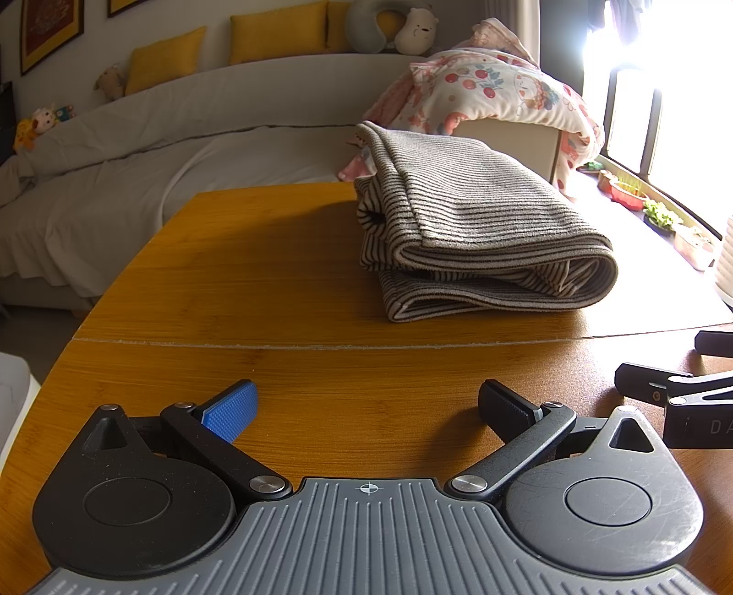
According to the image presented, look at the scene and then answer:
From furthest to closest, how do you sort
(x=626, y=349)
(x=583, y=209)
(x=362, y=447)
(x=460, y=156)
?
(x=583, y=209) → (x=460, y=156) → (x=626, y=349) → (x=362, y=447)

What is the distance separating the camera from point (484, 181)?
0.728 ft

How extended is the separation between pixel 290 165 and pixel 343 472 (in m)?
0.71

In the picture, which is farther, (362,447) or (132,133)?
(132,133)

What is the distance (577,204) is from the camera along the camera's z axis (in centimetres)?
37.5

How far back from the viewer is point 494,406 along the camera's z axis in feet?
0.40

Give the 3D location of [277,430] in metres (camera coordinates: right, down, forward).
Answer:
(-0.040, 0.057, 0.143)

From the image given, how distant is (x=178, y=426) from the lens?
0.08m

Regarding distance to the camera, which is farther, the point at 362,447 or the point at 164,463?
the point at 362,447

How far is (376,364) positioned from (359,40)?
1.20m

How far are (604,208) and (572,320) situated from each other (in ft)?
0.96

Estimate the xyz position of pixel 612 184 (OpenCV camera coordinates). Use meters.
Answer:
(1.857, -0.900, 2.002)

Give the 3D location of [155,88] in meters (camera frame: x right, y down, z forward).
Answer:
(-0.875, -0.891, 1.014)

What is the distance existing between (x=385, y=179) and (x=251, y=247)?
135 millimetres

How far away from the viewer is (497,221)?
0.18m

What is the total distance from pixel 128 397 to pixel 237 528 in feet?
0.48

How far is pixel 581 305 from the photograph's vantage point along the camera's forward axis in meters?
0.20

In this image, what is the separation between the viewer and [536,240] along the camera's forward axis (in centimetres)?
17.5

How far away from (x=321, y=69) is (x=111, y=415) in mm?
1267

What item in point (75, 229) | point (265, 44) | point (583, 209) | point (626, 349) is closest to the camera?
point (626, 349)

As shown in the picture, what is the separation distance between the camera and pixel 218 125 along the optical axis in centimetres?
108.5

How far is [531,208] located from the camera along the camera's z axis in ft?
0.63

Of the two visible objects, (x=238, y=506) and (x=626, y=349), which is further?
(x=626, y=349)
